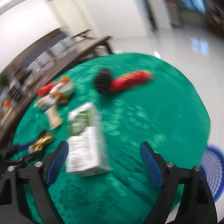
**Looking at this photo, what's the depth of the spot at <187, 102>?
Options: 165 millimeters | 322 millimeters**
165 millimeters

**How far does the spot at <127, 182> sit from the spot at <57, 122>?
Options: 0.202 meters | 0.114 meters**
0.202 meters

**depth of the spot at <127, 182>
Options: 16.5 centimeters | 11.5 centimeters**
11.5 centimeters

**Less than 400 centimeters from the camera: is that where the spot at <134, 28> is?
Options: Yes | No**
Yes

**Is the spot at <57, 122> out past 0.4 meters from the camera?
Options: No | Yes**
No

